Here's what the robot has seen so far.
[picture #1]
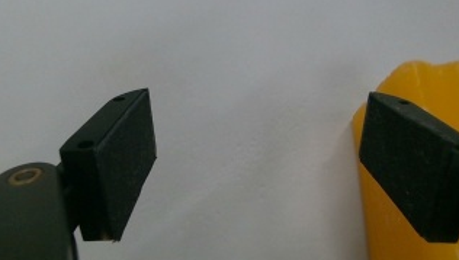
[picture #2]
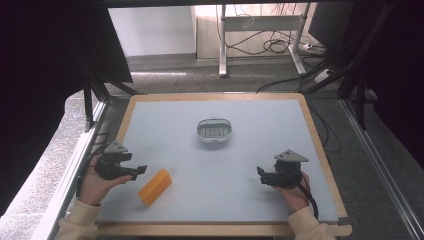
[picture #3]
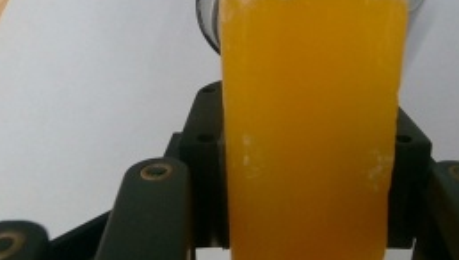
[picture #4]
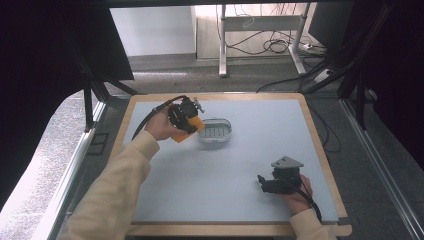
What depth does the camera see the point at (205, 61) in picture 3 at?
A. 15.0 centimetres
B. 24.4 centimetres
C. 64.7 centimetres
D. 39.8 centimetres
B
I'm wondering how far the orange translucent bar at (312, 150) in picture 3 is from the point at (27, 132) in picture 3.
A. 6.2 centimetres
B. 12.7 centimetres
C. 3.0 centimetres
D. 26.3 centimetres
D
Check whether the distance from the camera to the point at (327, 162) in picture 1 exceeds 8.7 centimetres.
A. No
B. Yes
B
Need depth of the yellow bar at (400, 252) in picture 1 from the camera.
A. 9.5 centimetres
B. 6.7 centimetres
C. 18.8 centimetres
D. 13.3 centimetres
D
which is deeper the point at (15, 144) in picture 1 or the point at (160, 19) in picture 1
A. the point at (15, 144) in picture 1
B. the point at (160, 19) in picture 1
B
